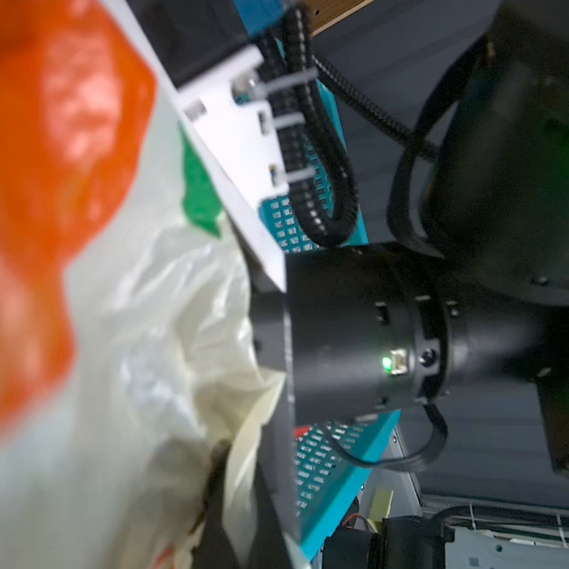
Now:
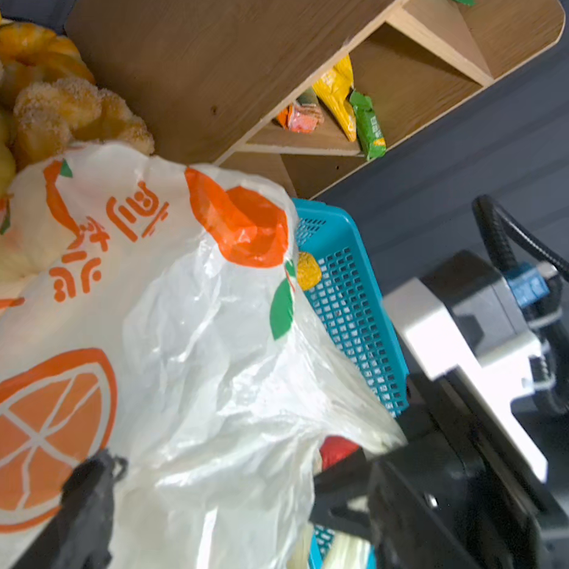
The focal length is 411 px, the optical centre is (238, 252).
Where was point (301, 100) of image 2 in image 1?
out of view
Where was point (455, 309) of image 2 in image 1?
moved
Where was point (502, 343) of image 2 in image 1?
moved
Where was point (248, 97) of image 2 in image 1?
out of view
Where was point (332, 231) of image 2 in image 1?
hidden
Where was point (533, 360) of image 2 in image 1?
moved
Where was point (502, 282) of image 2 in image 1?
moved
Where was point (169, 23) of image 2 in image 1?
out of view
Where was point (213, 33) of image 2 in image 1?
out of view
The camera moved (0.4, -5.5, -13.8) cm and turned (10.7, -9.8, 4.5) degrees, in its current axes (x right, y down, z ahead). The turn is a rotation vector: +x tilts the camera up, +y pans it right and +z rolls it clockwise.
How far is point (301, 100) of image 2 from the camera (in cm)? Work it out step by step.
In image 1: out of view, so can't triangulate
Estimated depth ≈ 42.5 cm
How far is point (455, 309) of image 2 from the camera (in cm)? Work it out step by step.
In image 1: it moved, so can't triangulate
Estimated depth ≈ 16.7 cm
